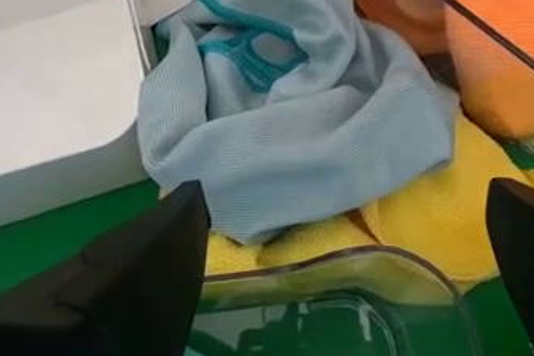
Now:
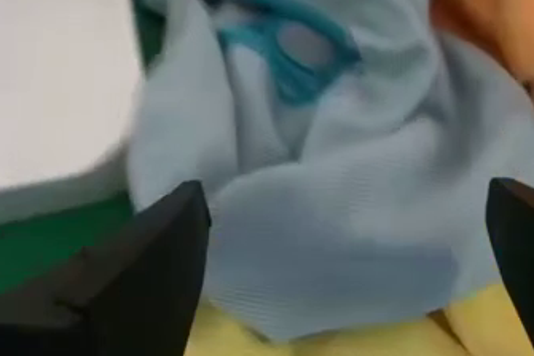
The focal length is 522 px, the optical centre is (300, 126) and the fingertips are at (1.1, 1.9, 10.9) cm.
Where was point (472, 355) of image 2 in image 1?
[376, 237]
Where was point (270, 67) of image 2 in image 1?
[237, 65]
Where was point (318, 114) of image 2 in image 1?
[270, 92]
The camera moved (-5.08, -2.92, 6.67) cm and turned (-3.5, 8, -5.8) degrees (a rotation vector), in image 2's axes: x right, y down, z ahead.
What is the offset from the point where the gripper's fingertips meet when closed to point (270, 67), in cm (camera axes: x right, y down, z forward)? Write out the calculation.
Same point in image 1: (237, 65)
Lens distortion: small
With the camera's turn undone = (237, 65) rotated by (3.5, -8, 5.8) degrees = (169, 20)
Parallax in x = 169 - 270 = -101 px
Pixels from centre = 169 - 300 = -131 px
Depth = (focal length * move right - pixels from centre * move ahead) / parallax = (522 * (-5.08) - (-131) * 6.67) / (-101) = (-2651.76 - (-873.77)) / (-101) = -1777.99 / (-101) = 17.6 cm
Right of the camera = (x - centre x) * depth / focal length = (270 - 300) * 17.6 / 522 = -1.0 cm
Down from the camera = (y - centre y) * depth / focal length = (67 - 126) * 17.6 / 522 = -2.0 cm
From the fingertips = (right, down, depth) - fingertips = (-1.0, -2.0, 17.6) - (1.1, 1.9, 10.9) = (-2.1, -3.9, 6.7) cm
Is that point where the fingertips would close? no
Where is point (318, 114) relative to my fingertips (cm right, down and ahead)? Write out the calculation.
Same point in image 1: (270, 92)
Lens distortion: small
With the camera's turn undone = (270, 92) rotated by (3.5, -8, 5.8) degrees = (201, 52)
Parallax in x = 201 - 318 = -117 px
Pixels from centre = 201 - 300 = -99 px
Depth = (focal length * move right - pixels from centre * move ahead) / parallax = (522 * (-5.08) - (-99) * 6.67) / (-117) = (-2651.76 - (-660.33)) / (-117) = -1991.43 / (-117) = 17.0 cm
Right of the camera = (x - centre x) * depth / focal length = (318 - 300) * 17.0 / 522 = 0.6 cm
Down from the camera = (y - centre y) * depth / focal length = (114 - 126) * 17.0 / 522 = -0.4 cm
From the fingertips = (right, down, depth) - fingertips = (0.6, -0.4, 17.0) - (1.1, 1.9, 10.9) = (-0.5, -2.3, 6.1) cm
Is that point where the fingertips would close? no
